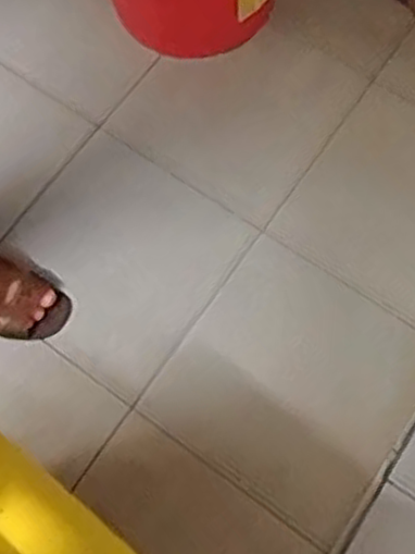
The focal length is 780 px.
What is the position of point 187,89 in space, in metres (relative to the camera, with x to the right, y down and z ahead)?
(-0.034, -0.314, 1.284)

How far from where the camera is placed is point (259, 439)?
104.5 cm

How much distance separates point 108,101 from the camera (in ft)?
4.170

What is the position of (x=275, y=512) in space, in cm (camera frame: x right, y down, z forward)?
(8.6, 29.5, 101.7)

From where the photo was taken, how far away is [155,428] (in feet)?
3.461

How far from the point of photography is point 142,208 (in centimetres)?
117.1

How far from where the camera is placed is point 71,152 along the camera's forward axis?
1224 mm

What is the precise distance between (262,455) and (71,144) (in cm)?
56.2

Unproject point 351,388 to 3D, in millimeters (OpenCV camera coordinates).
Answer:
(193, 147, 1060)

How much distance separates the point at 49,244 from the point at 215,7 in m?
0.434

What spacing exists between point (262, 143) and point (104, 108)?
267 mm

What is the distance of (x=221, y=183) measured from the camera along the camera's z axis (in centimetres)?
118.4

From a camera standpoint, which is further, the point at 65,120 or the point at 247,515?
the point at 65,120

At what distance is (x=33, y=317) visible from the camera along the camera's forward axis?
43.04 inches

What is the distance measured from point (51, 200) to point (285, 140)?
37.9 centimetres

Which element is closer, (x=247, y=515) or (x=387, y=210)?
(x=247, y=515)

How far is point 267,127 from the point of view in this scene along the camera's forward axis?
124.2 centimetres

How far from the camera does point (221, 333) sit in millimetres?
1091

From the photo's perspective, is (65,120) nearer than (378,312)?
No

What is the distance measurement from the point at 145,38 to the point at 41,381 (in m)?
0.572

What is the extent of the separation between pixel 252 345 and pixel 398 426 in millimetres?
218
